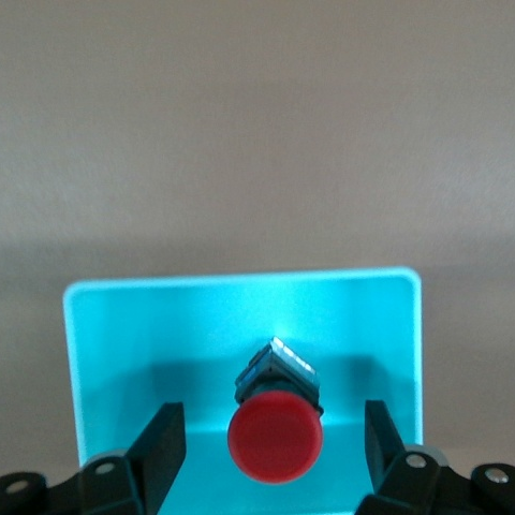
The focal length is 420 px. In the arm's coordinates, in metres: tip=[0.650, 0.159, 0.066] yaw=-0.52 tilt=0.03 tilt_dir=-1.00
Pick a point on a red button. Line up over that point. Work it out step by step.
Red button: pixel (274, 433)
Going straight down, the gripper lands at: (275, 419)
Error right in the image ~ 0.000 m
Error up in the image ~ -0.004 m
Image right, in the arm's axes = (cos(yaw), sin(yaw)) = (cos(-0.52), sin(-0.52)) = (0.868, -0.497)
Image up, in the arm's axes = (-sin(yaw), cos(yaw)) = (0.497, 0.868)
Move = error right * image right + error up * image up = 0.000 * (0.868, -0.497) + (-0.004) * (0.497, 0.868) = (-0.002, -0.003) m
Goal = tip + move = (0.650, 0.159) + (-0.002, -0.003) = (0.648, 0.156) m
Length of the move = sqrt((-0.002)**2 + (-0.003)**2) = 0.004 m
Lined up before the move (within 0.02 m)? 0.004 < 0.02, so yes
